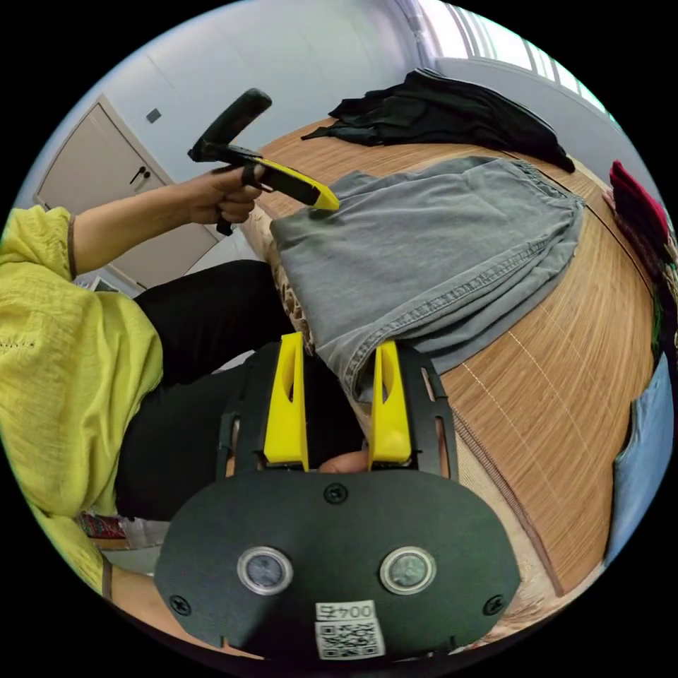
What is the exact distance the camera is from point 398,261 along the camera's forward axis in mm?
191

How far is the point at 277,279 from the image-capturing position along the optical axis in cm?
27.2

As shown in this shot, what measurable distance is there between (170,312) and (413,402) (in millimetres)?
345

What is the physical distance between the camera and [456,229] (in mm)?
187

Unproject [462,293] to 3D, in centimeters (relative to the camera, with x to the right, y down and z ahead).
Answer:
(10.2, -4.2, 13.8)

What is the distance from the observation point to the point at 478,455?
4.55 inches

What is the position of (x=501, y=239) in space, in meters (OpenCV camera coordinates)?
(0.196, -0.127, 0.166)

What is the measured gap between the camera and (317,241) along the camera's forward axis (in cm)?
23.0

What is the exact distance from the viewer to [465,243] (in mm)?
178

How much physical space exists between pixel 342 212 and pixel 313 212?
0.049 m

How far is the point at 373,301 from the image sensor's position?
177 mm

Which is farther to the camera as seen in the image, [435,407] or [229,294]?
[229,294]

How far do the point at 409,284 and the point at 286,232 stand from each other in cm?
18.9

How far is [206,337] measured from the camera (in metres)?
0.277

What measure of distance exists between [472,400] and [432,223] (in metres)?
0.204

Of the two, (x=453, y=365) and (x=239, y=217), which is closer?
(x=453, y=365)

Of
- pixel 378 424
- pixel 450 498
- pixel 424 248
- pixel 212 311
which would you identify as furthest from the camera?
pixel 212 311

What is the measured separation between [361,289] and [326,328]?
5.3 cm

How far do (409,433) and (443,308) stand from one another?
0.352 feet

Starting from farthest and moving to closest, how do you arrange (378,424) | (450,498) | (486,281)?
(486,281)
(378,424)
(450,498)

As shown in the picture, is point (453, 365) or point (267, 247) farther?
point (267, 247)

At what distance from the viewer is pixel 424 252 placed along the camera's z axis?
0.188 metres

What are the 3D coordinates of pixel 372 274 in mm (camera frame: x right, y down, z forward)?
(36, -73, 192)
